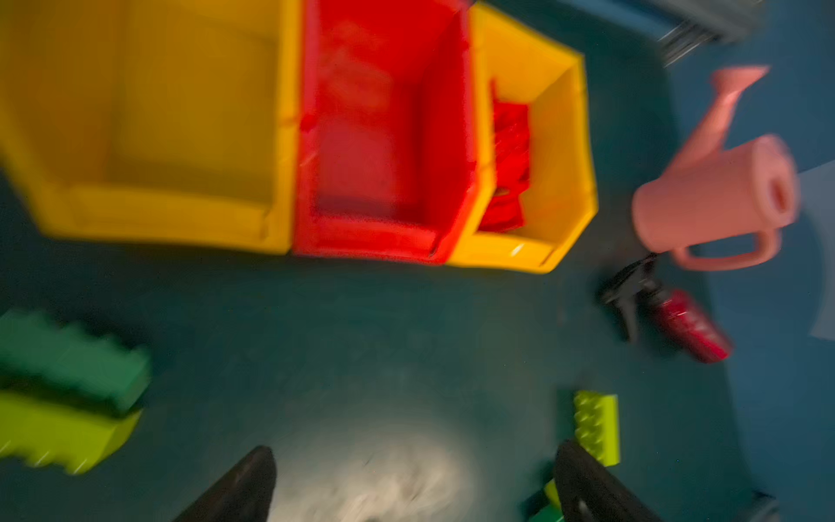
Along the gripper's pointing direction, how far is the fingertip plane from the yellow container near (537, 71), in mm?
249 millimetres
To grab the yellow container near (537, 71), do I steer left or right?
Right
